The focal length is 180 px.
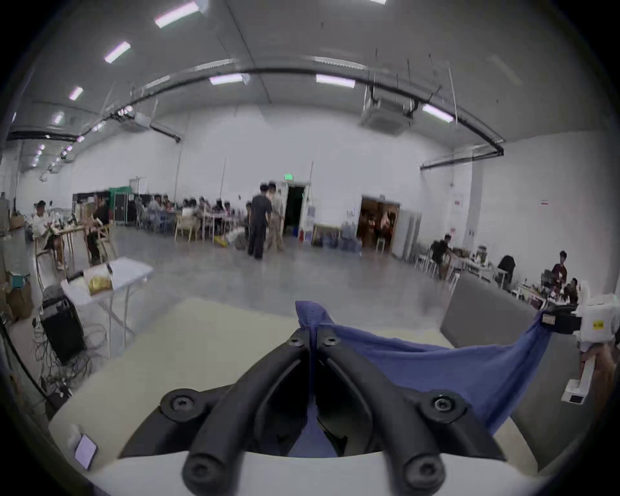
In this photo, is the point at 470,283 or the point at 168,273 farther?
the point at 168,273

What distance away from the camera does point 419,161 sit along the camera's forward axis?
240.80 inches

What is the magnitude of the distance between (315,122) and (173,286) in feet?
22.530

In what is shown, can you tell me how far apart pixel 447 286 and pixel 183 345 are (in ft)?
17.285

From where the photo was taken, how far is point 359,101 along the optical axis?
4.873 metres

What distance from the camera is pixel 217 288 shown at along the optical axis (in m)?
2.403

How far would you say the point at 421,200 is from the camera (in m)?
6.459

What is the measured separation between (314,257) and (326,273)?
1121 millimetres

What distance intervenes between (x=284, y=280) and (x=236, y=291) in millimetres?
934

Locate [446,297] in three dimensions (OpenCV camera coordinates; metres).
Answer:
(2.941, 1.062, 3.174)

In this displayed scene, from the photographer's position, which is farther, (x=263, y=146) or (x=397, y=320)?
(x=263, y=146)

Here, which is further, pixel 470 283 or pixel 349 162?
pixel 349 162

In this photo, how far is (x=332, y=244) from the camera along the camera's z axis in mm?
6248

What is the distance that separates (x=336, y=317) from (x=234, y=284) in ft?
5.236

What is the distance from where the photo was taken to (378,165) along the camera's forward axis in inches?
246.04

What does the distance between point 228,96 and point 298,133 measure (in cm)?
324.7

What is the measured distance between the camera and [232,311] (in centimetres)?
113.8

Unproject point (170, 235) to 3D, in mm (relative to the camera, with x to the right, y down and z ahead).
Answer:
(-4366, -420, 4636)

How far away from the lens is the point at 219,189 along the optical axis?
21.160ft

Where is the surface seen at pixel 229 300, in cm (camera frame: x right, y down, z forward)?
(-104.7, 67.4, 217.1)

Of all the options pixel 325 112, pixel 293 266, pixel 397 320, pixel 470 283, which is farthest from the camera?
pixel 325 112

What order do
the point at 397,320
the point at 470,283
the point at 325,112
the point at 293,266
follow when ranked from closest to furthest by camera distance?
the point at 470,283 < the point at 397,320 < the point at 293,266 < the point at 325,112

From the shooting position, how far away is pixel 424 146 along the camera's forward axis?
19.499 ft
